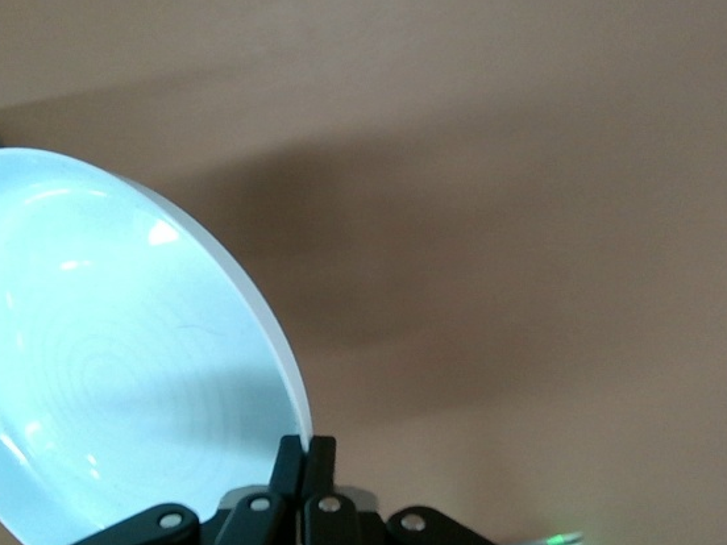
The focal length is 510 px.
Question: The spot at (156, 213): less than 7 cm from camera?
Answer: no

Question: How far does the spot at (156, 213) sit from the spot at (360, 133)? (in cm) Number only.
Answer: 32.5

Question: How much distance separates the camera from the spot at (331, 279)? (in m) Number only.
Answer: 0.502

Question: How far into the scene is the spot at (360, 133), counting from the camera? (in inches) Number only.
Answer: 17.8

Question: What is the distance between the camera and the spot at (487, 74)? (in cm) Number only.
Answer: 43.5

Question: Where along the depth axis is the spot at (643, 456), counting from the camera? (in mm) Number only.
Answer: 586

